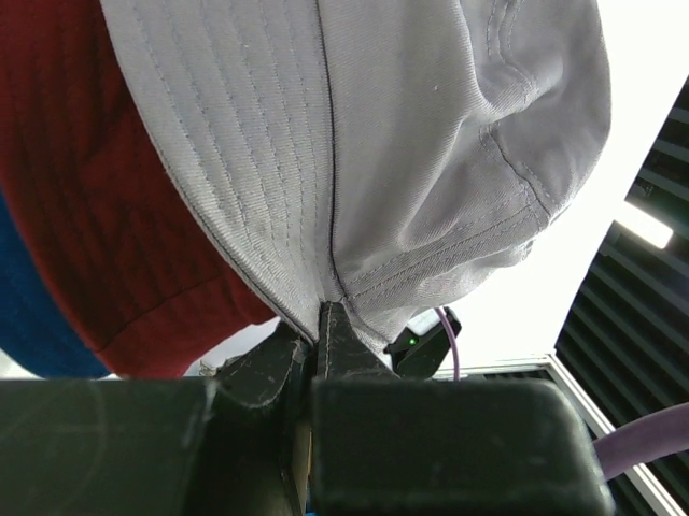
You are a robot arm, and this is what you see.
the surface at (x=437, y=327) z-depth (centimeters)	59.2
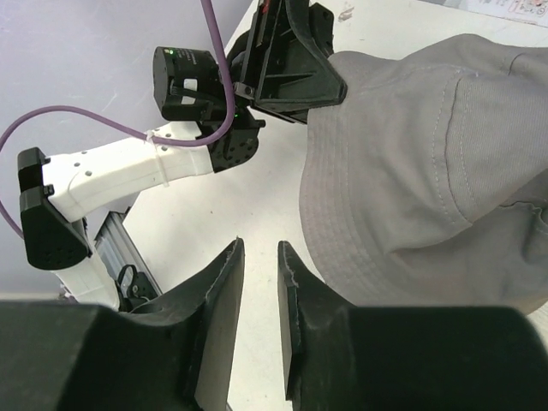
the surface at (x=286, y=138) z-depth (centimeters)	60.9
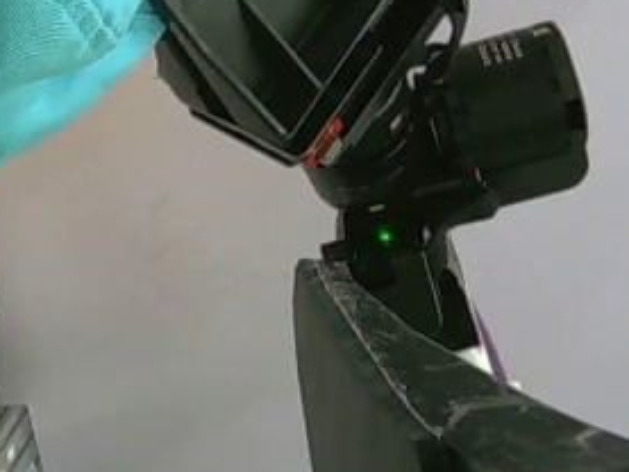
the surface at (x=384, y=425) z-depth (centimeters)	8.5
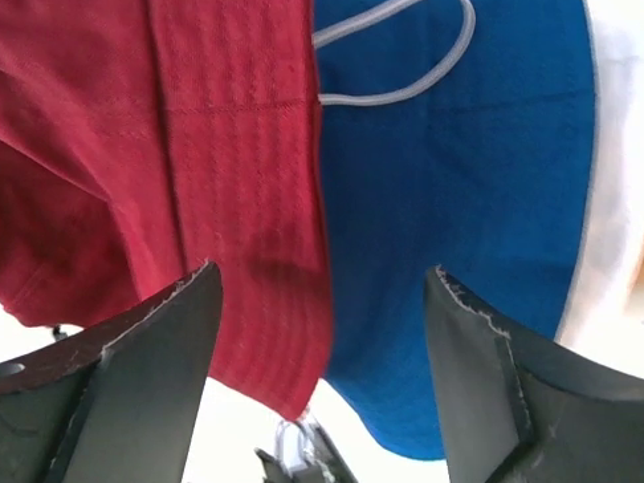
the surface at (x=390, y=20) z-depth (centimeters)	17.5
